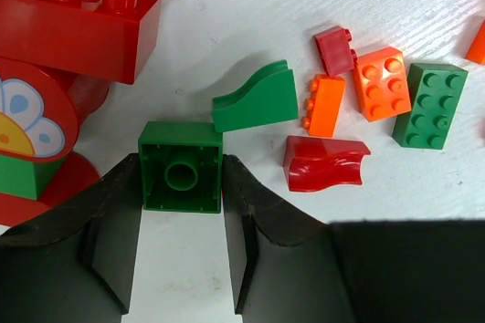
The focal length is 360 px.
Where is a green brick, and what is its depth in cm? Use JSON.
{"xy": [5, 174], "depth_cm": 12.9}
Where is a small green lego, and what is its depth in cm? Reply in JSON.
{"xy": [264, 101], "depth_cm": 13.1}
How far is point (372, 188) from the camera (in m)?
0.157
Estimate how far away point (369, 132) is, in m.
0.147
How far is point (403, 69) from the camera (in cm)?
12.8
